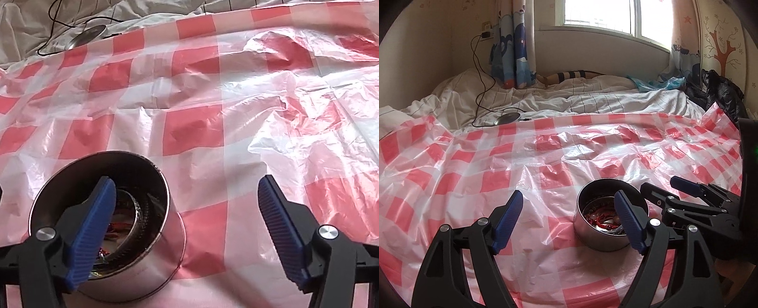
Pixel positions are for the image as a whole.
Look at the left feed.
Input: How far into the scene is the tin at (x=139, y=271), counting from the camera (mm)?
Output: About 130 millimeters.
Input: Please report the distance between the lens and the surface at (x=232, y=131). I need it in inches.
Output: About 9 inches.
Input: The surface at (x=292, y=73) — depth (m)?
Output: About 0.27 meters.
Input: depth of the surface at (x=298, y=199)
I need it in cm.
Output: About 16 centimeters.
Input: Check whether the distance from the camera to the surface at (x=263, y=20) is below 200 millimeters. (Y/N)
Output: N.
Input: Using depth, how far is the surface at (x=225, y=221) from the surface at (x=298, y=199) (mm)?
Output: About 50 millimeters.
